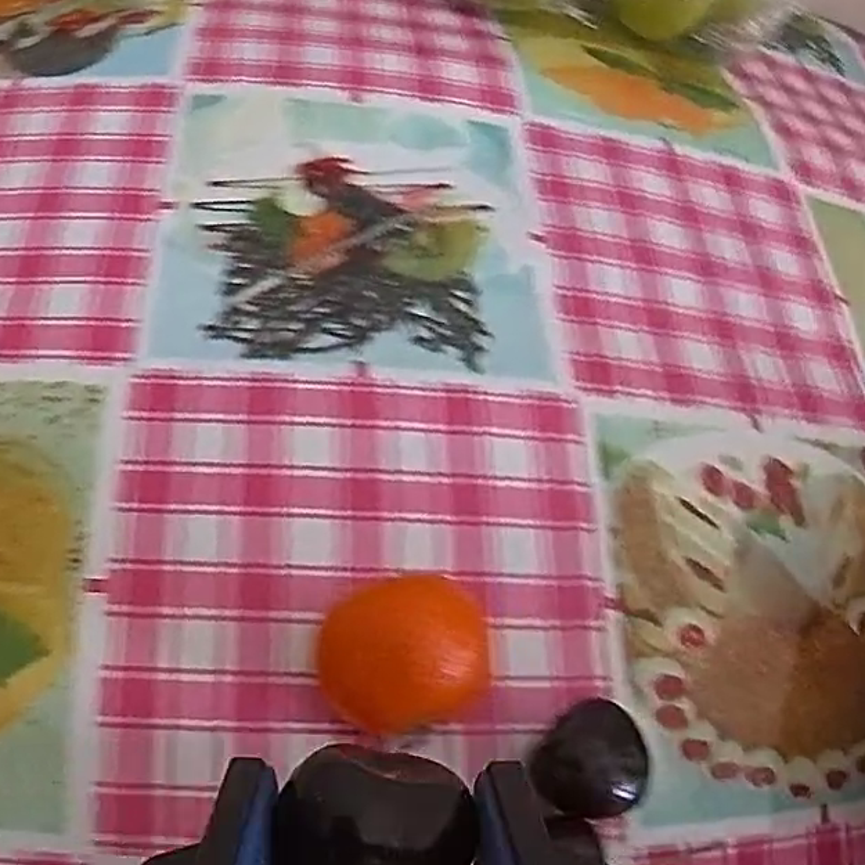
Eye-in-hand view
In the real world, how wide is the tangerine at pixel (x=400, y=644)? Answer: I'd estimate 36 mm.
What is the depth value of the tangerine at pixel (x=400, y=644)? Answer: Approximately 164 mm.
